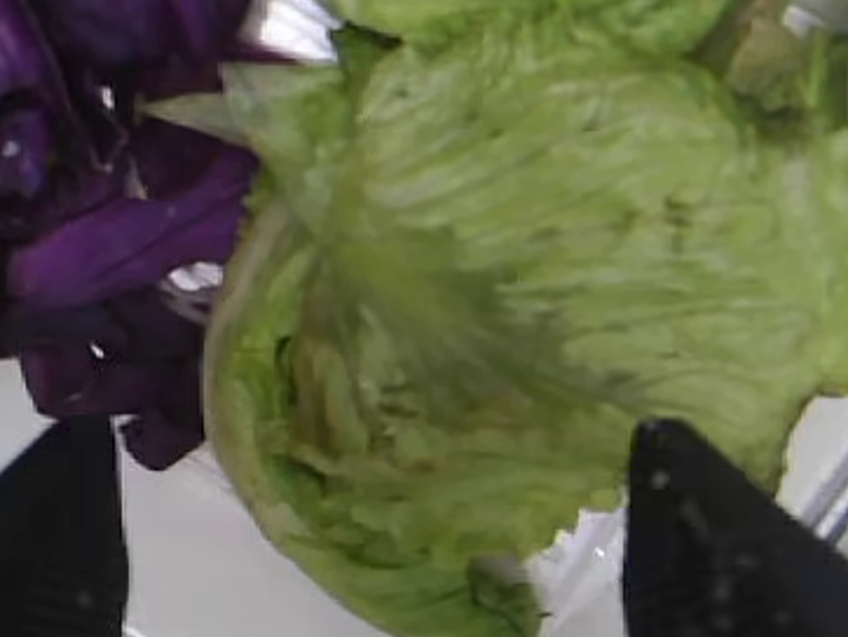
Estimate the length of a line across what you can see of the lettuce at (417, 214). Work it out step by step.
Physical size ≈ 10.9 cm
Edge pixels: (157, 103), (842, 396)
Size in the image = sqrt((842 - 157)^2 + (396 - 103)^2) = 745 px
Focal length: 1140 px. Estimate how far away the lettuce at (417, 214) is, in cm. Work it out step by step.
Distance = focal length * physical size / size in the image = 1140 * 10.9 / 745 = 16.7 cm
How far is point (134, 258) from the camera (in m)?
0.191
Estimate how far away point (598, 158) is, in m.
0.158
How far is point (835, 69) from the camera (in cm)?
17.5
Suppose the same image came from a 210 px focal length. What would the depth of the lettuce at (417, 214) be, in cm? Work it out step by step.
Distance = focal length * physical size / size in the image = 210 * 10.9 / 745 = 3.1 cm
